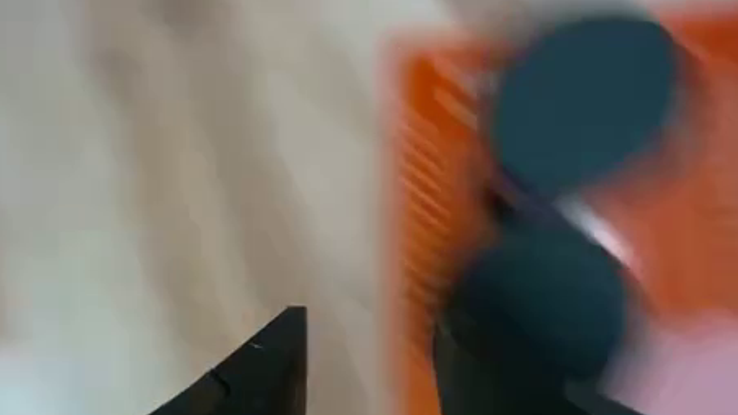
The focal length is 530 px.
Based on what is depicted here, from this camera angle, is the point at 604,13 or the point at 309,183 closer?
the point at 604,13

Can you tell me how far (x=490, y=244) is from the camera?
0.403ft

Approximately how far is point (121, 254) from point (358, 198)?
4.93 inches

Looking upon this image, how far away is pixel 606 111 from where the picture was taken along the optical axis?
12.1 centimetres

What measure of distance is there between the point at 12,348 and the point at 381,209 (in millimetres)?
211

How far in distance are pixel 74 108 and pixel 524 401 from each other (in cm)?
29.1

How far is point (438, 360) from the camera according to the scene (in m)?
0.100

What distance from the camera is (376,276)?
230mm

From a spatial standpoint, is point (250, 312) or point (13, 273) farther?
point (13, 273)

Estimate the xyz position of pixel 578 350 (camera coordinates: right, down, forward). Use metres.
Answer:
(0.044, 0.030, 0.113)

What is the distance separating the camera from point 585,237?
4.71 inches

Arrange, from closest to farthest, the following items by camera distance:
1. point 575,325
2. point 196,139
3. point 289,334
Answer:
point 289,334 → point 575,325 → point 196,139

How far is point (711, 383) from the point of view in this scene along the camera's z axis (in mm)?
110

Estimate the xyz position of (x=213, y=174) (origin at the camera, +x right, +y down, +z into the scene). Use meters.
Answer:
(-0.076, -0.016, 0.256)

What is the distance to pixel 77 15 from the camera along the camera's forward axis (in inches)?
11.48

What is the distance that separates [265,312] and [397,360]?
0.063 m

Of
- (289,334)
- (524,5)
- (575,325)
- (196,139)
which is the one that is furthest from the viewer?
(196,139)

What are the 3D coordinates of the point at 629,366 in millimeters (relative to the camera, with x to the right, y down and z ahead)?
(53, 33, 112)

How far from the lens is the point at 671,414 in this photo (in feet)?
0.360

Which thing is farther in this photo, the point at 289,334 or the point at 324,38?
the point at 324,38

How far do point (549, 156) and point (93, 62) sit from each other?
0.259 meters

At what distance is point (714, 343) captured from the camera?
0.111m

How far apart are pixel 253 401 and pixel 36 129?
0.288 metres
